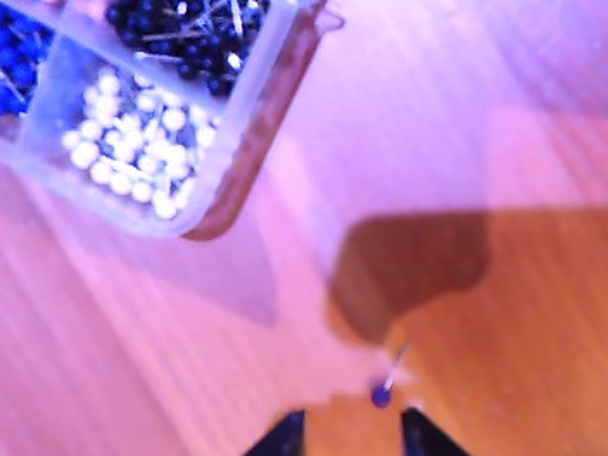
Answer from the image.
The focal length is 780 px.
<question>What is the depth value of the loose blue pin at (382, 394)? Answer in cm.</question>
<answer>14.9 cm</answer>
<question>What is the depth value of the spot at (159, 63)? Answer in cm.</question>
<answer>14.0 cm</answer>
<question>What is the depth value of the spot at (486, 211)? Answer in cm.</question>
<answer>13.9 cm</answer>
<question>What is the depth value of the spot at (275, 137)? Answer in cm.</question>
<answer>14.5 cm</answer>
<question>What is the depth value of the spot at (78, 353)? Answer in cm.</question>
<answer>16.4 cm</answer>
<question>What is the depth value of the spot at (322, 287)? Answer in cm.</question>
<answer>14.9 cm</answer>
